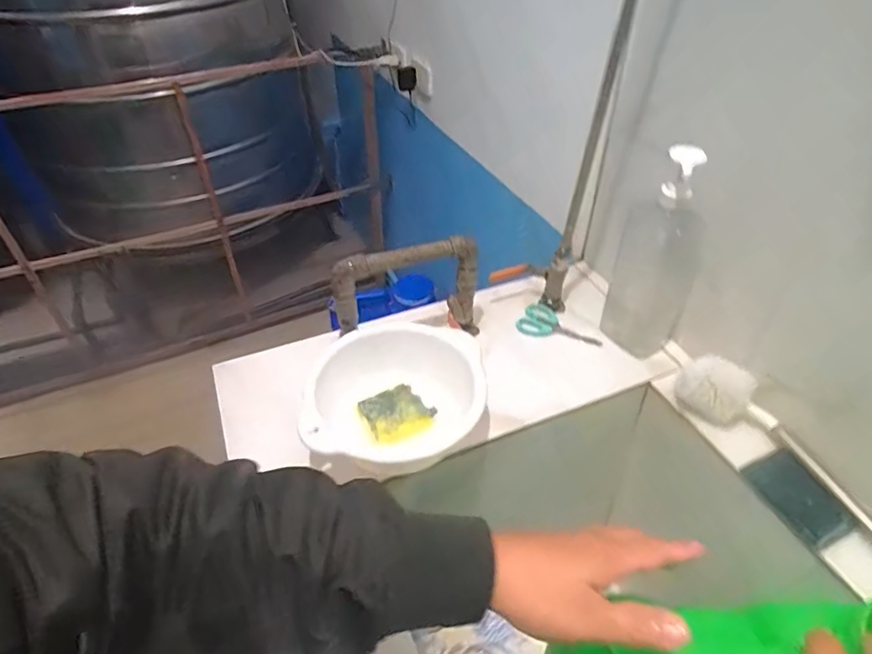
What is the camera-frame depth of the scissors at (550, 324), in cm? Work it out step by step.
Opposite edges: (516, 328), (601, 341)
Real size across the line of sight ≈ 12.9 cm
Size in pixels = √((601 - 516)² + (341 - 328)²) = 86 px
Focal length ≈ 530 px
Distance = focal length × real size / size in pixels = 530 × 12.9 / 86 = 79.5 cm
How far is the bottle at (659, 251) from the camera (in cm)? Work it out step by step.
Opposite edges: (692, 144), (634, 357)
Real size across the line of sight ≈ 28.7 cm
Size in pixels = √((692 - 634)² + (357 - 144)²) = 221 px
Distance = focal length × real size / size in pixels = 530 × 28.7 / 221 = 68.8 cm
